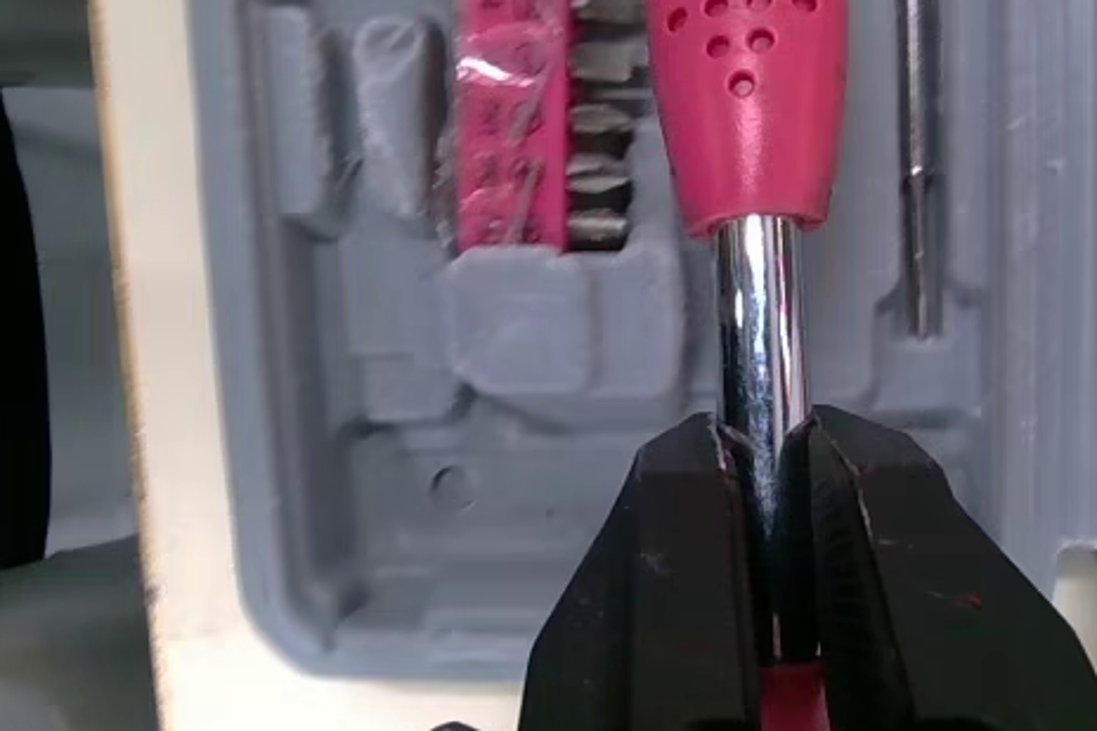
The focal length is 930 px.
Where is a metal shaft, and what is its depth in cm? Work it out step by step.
Location: (764, 400)
Edge pixels: (758, 216), (770, 656)
Span in pixels = sqrt((770 - 758)^2 + (656 - 216)^2) = 440 px
True span: about 4.6 cm
Depth = focal length * true span / span in pixels = 930 * 4.6 / 440 = 9.7 cm
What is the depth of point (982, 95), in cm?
12.6
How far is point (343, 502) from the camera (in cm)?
14.7
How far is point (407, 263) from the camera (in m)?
0.140
